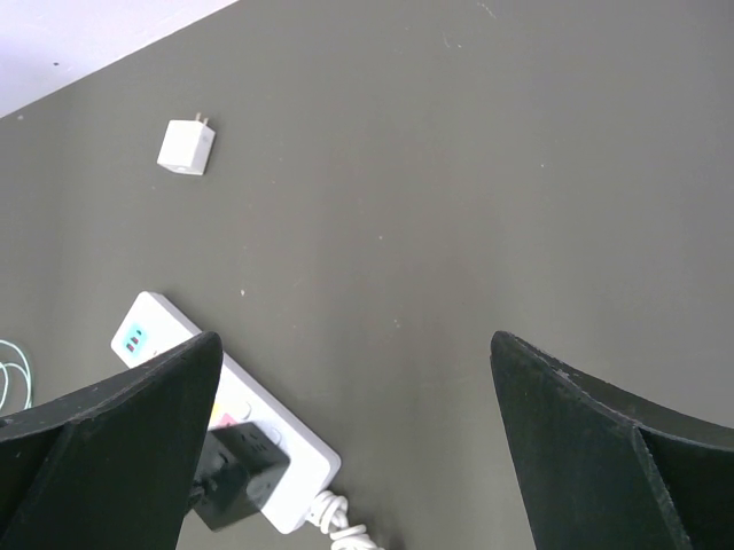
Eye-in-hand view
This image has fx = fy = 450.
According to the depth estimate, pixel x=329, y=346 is 44.3 cm from the camera.
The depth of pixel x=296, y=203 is 49.3 cm.
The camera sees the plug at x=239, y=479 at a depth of 35.1 cm.
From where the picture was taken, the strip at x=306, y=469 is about 39.5 cm away.
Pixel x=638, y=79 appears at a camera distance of 38.2 cm.
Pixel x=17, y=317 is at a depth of 64.1 cm.
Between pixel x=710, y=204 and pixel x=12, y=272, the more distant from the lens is pixel x=12, y=272.
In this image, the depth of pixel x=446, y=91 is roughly 45.0 cm.
